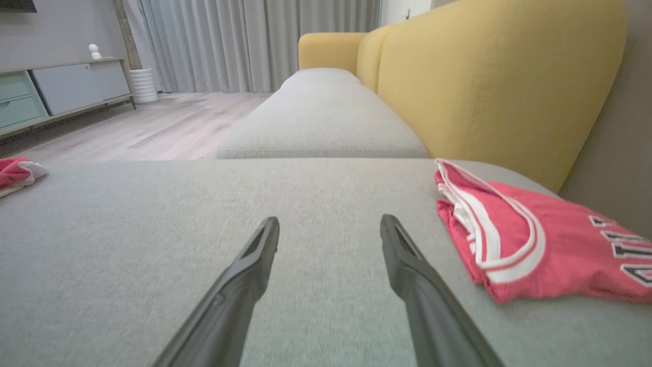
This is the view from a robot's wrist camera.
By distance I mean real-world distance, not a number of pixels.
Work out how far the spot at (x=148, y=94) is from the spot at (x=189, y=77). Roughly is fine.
0.7 m

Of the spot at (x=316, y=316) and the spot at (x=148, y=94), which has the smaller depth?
The spot at (x=316, y=316)

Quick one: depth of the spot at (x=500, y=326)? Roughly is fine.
0.2 m

